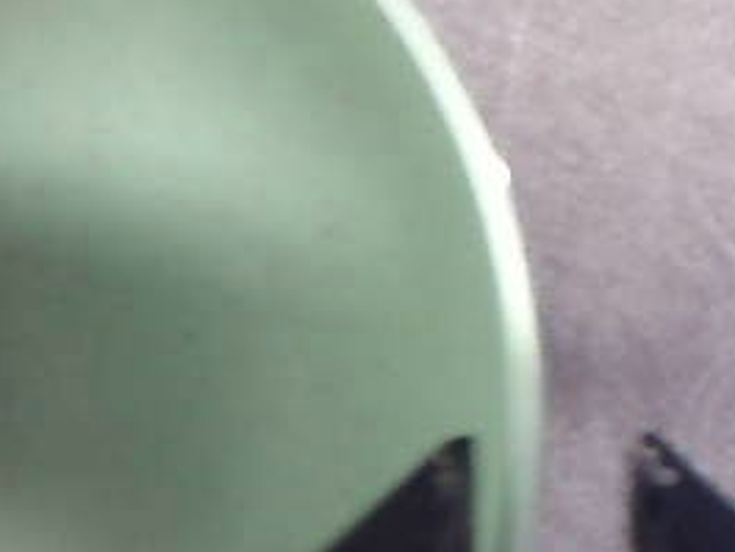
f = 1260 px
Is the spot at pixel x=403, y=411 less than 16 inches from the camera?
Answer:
Yes
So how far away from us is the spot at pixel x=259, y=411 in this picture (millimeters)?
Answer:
195 millimeters
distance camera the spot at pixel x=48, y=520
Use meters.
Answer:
0.209 meters
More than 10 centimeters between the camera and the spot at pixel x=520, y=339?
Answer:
Yes
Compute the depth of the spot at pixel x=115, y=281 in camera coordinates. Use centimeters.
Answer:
20.3 centimeters
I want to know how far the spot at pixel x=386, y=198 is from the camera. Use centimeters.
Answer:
17.1 centimeters
